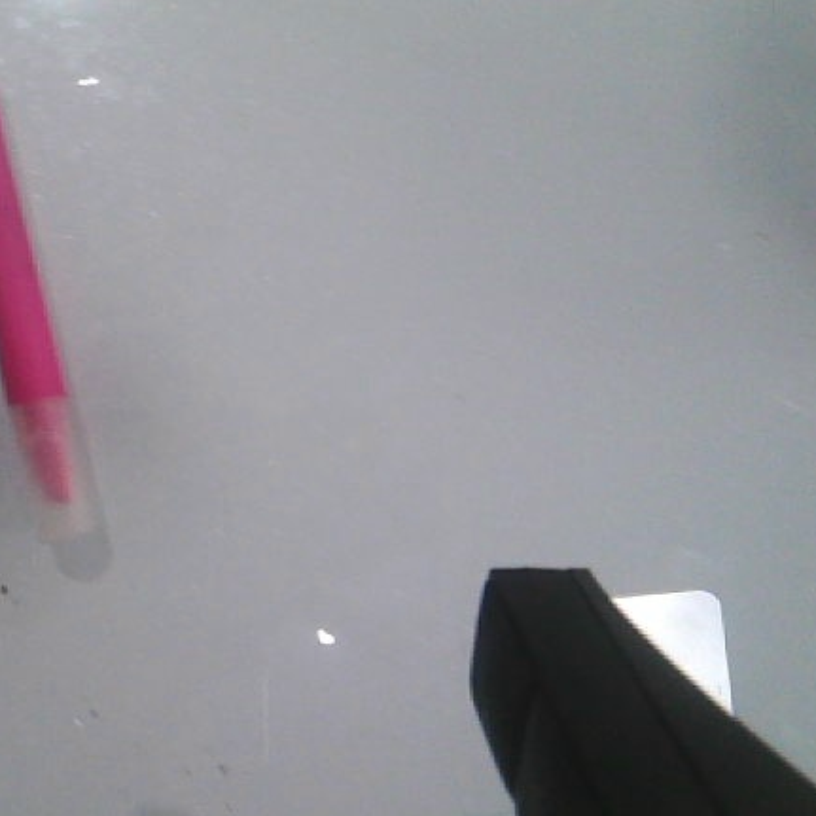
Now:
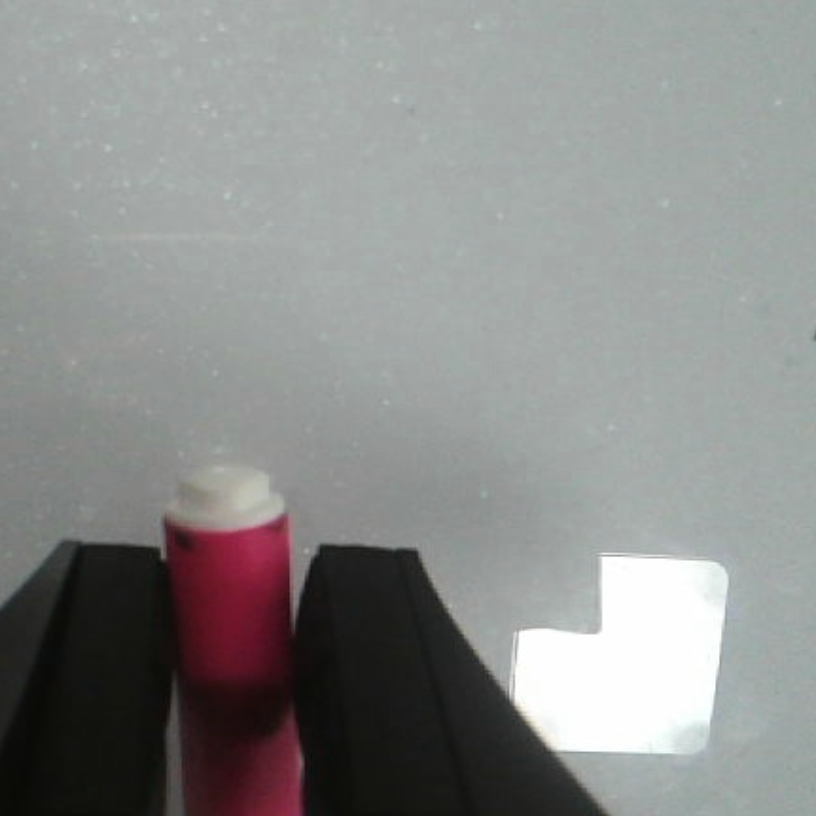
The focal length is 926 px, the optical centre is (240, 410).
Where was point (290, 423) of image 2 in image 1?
out of view
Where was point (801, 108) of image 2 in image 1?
out of view
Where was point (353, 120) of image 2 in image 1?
out of view
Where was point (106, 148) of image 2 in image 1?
out of view
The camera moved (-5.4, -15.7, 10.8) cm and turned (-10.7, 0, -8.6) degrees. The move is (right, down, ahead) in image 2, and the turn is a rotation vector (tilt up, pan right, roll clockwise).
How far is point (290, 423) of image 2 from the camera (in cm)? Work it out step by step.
In image 1: out of view, so can't triangulate
Depth by eye ≈ 12.2 cm
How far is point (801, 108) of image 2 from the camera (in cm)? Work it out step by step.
In image 1: out of view, so can't triangulate
Depth by eye ≈ 11.8 cm
